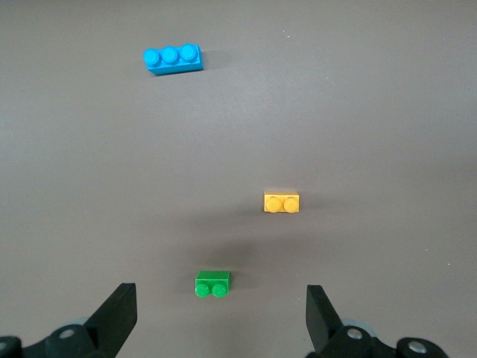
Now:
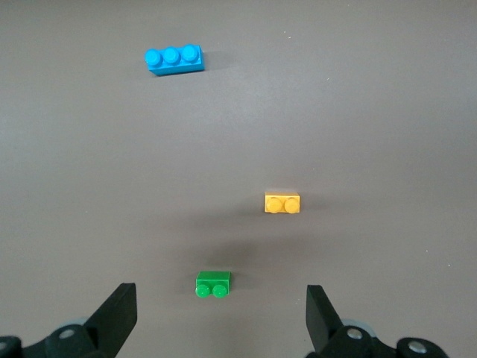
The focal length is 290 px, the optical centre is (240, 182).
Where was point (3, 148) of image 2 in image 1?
[2, 148]
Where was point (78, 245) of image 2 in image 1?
[78, 245]
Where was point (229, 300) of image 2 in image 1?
[229, 300]
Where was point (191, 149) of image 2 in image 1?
[190, 149]
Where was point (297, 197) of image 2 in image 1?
[297, 196]
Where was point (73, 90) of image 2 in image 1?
[72, 90]
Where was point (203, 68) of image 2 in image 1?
[202, 68]
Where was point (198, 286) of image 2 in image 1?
[198, 286]
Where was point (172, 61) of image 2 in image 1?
[171, 60]
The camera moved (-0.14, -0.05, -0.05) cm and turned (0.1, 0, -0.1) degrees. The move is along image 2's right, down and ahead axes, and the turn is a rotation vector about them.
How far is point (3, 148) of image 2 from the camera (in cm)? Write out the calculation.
Match in image 1: (2, 148)
Lens distortion: small
With the camera's turn undone = (2, 148) rotated by (-0.1, 0, 0.1) degrees = (2, 148)
Shift in x = 2 - 3 = -1 px, too small to triangulate
Depth: about 56.2 cm
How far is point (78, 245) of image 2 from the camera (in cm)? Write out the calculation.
Match in image 1: (78, 245)
Lens distortion: small
With the camera's turn undone = (78, 245) rotated by (-0.1, 0, 0.1) degrees = (78, 245)
Shift in x = 78 - 78 = 0 px, too small to triangulate
Depth: about 58.6 cm
